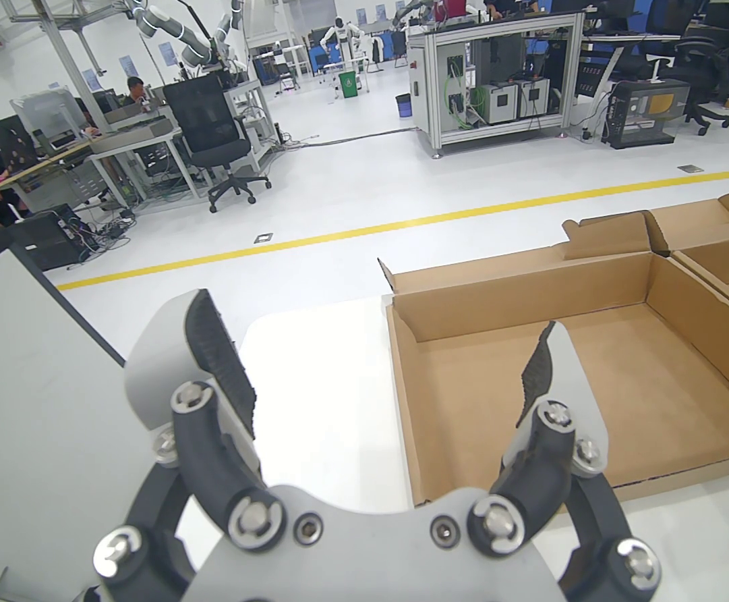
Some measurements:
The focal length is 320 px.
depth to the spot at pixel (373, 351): 16.4 inches.
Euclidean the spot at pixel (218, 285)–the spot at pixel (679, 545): 82.5 inches.
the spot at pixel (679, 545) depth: 7.8 inches.
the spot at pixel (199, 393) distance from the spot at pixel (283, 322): 16.4 inches.
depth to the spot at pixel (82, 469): 17.0 inches.
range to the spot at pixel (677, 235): 14.8 inches.
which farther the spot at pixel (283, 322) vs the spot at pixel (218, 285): The spot at pixel (218, 285).
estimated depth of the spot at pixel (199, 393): 3.0 inches.
